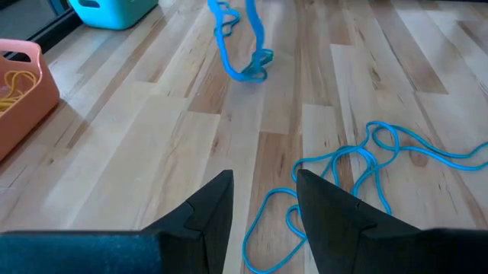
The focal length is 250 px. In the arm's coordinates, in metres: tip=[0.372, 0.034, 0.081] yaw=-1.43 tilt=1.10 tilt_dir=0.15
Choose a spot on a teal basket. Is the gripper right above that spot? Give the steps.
Teal basket: at (114, 14)
Going straight down, the gripper lands at: (261, 252)
Gap right in the picture ~ -0.208 m
Gap up in the picture ~ 0.325 m
Picture right, in the arm's axes = (cos(yaw), sin(yaw)) = (cos(-1.43), sin(-1.43)) = (0.140, -0.990)
Picture up, in the arm's axes = (-sin(yaw), cos(yaw)) = (0.990, 0.140)
Move = gap right * picture right + gap up * picture up = -0.208 * (0.140, -0.990) + 0.325 * (0.990, 0.140) = (0.293, 0.251) m
New position = tip + move = (0.372, 0.034) + (0.293, 0.251) = (0.665, 0.285) m
Length of the move = sqrt(0.293**2 + 0.251**2) = 0.386 m
Lined up (within 0.02 m)? 0.386 >= 0.02, so no
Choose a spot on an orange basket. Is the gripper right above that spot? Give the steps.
Orange basket: at (24, 113)
Going straight down, the gripper lands at: (261, 252)
Gap right in the picture ~ -0.222 m
Gap up in the picture ~ 0.115 m
Picture right, in the arm's axes = (cos(yaw), sin(yaw)) = (cos(-1.43), sin(-1.43)) = (0.140, -0.990)
Picture up, in the arm's axes = (-sin(yaw), cos(yaw)) = (0.990, 0.140)
Move = gap right * picture right + gap up * picture up = -0.222 * (0.140, -0.990) + 0.115 * (0.990, 0.140) = (0.083, 0.236) m
New position = tip + move = (0.372, 0.034) + (0.083, 0.236) = (0.455, 0.270) m
Length of the move = sqrt(0.083**2 + 0.236**2) = 0.250 m
Lined up (within 0.02 m)? 0.250 >= 0.02, so no
